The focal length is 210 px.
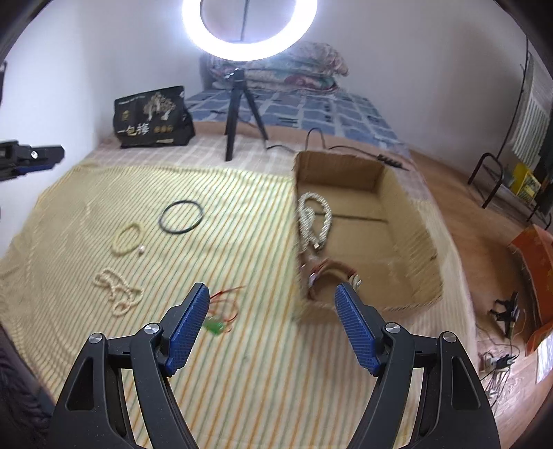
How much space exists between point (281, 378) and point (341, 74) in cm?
122.7

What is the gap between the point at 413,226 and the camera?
0.252 m

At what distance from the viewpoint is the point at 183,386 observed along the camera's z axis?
154 millimetres

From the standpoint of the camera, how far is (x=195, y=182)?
0.355 meters

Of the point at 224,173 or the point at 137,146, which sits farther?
the point at 137,146

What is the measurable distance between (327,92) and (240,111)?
1.885 feet

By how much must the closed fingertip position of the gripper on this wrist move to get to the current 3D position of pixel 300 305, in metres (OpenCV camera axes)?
(0.023, 0.028, 0.045)

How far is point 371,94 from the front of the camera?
1.216 meters

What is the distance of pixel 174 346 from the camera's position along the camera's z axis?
62mm

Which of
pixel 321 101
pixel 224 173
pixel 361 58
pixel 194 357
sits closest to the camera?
pixel 194 357

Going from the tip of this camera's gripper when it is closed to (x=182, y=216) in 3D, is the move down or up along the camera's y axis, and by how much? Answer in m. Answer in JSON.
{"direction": "up", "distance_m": 0.056}

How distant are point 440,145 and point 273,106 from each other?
5.039ft

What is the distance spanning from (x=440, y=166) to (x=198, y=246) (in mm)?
1913

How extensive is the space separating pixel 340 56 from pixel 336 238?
1.089m

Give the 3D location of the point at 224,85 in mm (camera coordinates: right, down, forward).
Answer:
(-265, -805, 966)

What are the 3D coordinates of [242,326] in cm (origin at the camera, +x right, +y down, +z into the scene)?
(-3.2, 10.1, 20.5)

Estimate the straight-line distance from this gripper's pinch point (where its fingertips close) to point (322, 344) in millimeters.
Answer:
118

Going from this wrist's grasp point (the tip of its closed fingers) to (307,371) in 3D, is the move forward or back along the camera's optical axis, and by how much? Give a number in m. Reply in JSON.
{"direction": "forward", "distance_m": 0.046}

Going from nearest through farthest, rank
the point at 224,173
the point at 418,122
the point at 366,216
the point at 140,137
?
the point at 366,216
the point at 224,173
the point at 140,137
the point at 418,122

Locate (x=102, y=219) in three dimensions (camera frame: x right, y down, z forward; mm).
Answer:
(-299, -18, 286)

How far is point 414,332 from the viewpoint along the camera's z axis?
0.198m

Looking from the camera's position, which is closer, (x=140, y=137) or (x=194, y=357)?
(x=194, y=357)

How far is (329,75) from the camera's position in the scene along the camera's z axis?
84.3cm

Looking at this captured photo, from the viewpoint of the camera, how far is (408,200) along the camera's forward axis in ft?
0.881

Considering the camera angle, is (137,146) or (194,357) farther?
(137,146)

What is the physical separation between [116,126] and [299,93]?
2.966 feet

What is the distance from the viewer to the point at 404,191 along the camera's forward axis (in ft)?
0.908
